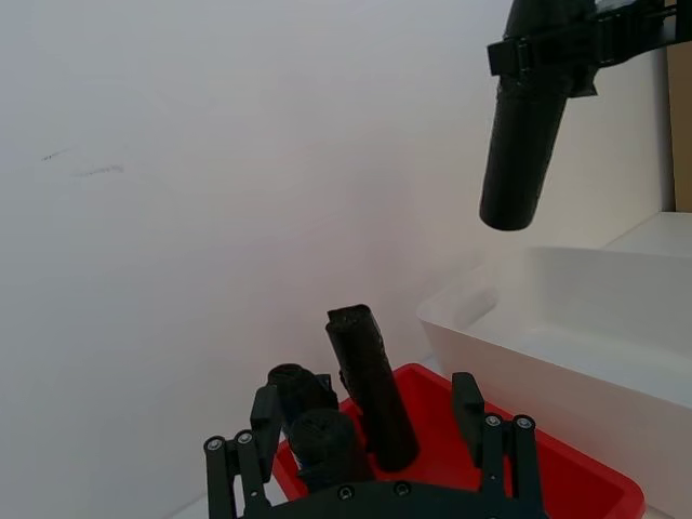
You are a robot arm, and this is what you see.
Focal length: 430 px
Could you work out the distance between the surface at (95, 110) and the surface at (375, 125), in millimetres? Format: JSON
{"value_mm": 286}
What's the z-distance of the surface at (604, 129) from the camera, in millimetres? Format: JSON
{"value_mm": 687}
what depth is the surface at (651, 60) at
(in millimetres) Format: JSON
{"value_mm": 715}
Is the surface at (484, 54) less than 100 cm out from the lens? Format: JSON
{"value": true}
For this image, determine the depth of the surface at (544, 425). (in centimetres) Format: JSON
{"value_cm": 35.4}
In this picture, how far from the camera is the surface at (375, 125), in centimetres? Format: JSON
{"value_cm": 49.9}
